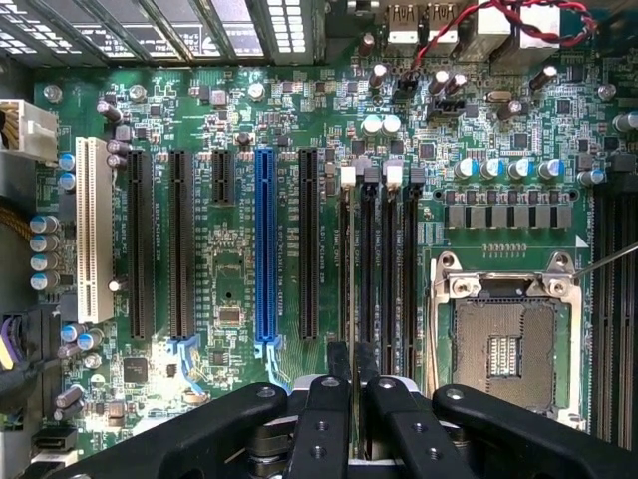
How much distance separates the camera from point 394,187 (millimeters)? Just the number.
177
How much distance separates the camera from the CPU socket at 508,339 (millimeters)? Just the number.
191
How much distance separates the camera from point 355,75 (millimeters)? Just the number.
189
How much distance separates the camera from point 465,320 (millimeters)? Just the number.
190
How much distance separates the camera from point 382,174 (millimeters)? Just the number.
188
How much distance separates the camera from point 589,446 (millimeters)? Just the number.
79
